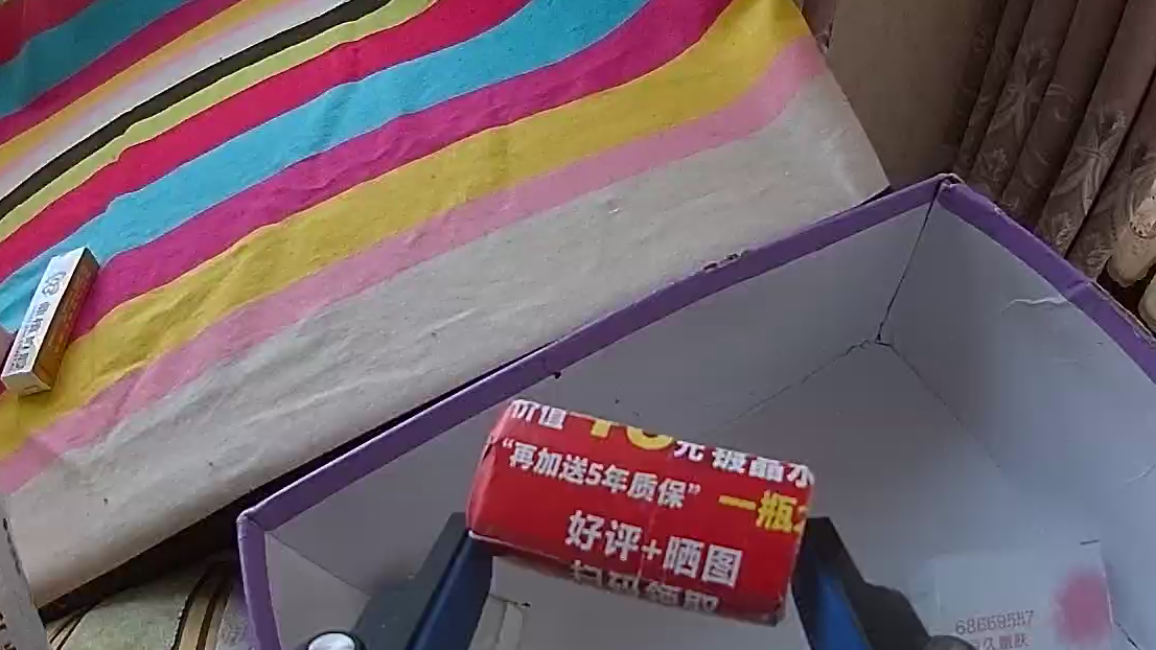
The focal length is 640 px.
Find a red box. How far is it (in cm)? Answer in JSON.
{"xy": [652, 516], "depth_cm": 9.3}
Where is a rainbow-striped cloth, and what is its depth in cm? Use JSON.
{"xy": [385, 106], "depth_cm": 29.7}
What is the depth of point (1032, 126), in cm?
73.0
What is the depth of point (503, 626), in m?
0.24
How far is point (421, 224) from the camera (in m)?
0.24
